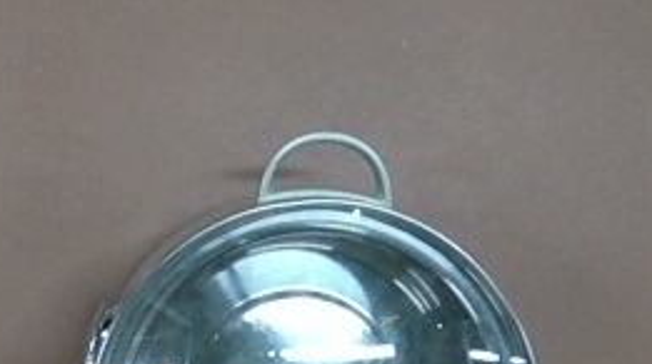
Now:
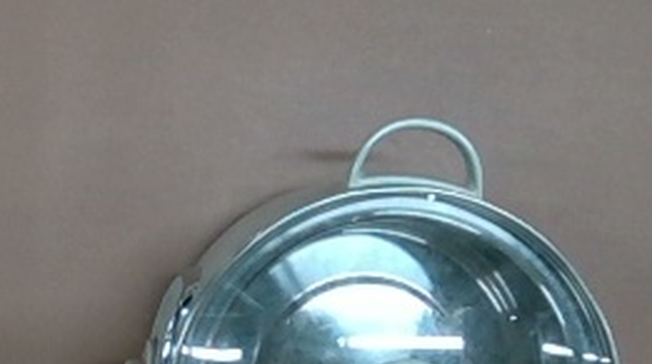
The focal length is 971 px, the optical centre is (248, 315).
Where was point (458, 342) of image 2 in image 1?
[389, 351]
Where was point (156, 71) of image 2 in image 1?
[77, 100]
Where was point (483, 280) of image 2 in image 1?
[408, 288]
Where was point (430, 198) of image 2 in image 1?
[337, 209]
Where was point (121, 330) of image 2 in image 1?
[55, 356]
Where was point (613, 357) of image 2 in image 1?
[529, 358]
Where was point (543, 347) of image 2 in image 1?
[468, 352]
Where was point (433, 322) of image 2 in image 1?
[366, 333]
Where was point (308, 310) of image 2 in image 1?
[232, 326]
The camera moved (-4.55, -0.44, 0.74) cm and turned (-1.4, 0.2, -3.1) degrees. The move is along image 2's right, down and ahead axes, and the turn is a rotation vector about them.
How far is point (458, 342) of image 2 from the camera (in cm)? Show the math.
Match in image 1: (389, 351)
Lens distortion: small
With the camera's turn undone = (389, 351) rotated by (1.4, -0.2, 3.1) degrees = (384, 335)
Shift in x = 384 - 458 = -74 px
Pixels from centre = 384 - 248 = 136 px
Depth = (focal length · move right - pixels from centre · move ahead) / shift = (971 · (-4.55) - 136 · 0.74) / (-74) = (-4418.05 - 100.64) / (-74) = -4518.69 / (-74) = 61.1 cm
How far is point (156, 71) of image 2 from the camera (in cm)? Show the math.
Match in image 1: (77, 100)
Lens distortion: small
With the camera's turn undone = (77, 100) rotated by (1.4, -0.2, 3.1) degrees = (85, 66)
Shift in x = 85 - 156 = -71 px
Pixels from centre = 85 - 248 = -163 px
Depth = (focal length · move right - pixels from centre · move ahead) / shift = (971 · (-4.55) - (-163) · 0.74) / (-71) = (-4418.05 - (-120.62)) / (-71) = -4297.43 / (-71) = 60.5 cm
